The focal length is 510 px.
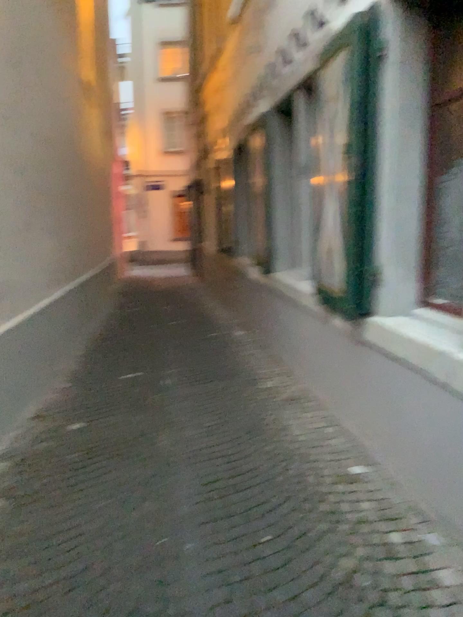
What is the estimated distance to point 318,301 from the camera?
2889 mm

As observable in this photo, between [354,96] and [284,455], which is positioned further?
[284,455]

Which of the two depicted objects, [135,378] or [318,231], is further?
[135,378]

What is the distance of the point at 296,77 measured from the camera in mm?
3332

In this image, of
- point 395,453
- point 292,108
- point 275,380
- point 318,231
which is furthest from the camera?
point 275,380

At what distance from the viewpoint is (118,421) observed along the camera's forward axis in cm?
356

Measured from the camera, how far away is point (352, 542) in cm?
210

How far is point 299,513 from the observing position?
234 cm

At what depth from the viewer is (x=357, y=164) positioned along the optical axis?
2.55 metres

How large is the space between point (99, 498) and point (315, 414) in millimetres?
1535

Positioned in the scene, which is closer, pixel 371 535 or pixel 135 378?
pixel 371 535

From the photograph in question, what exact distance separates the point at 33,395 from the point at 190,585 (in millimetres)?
2535

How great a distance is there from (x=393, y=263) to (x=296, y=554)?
4.78 ft

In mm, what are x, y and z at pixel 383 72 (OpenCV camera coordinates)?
(733, -1101, 2451)

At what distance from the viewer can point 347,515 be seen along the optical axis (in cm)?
229

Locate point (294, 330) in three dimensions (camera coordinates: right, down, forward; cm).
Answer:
(48, 21, 384)

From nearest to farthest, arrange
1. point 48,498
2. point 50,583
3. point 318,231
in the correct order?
point 50,583 → point 48,498 → point 318,231

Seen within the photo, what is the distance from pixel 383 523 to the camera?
87.2 inches

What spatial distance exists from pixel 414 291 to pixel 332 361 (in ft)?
2.19

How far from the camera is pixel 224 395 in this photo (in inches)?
161

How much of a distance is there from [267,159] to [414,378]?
10.1ft

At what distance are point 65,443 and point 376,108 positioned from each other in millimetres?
2593

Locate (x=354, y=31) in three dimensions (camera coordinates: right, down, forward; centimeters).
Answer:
(59, -129, 244)
